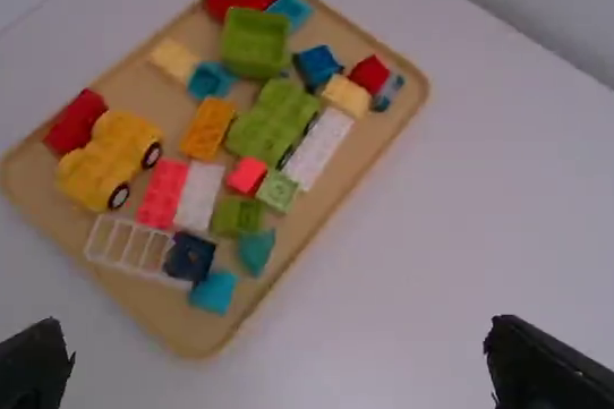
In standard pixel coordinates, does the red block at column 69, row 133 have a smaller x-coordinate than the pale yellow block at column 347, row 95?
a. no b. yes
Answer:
b.
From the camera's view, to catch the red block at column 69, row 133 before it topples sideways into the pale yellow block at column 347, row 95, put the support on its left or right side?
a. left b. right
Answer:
b.
